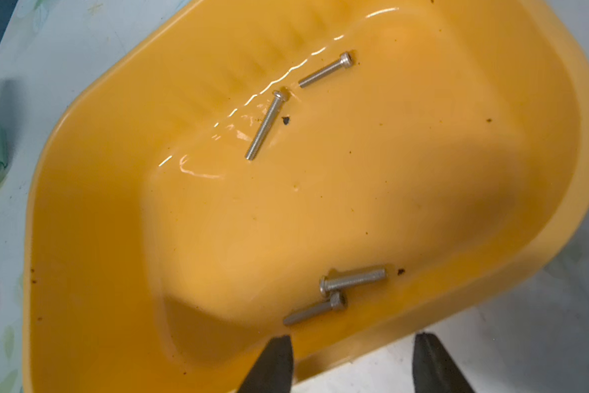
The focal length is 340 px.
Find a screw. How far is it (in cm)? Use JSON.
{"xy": [343, 63], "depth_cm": 19.7}
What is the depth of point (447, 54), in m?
0.177
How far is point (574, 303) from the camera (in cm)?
13.3
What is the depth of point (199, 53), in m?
0.188
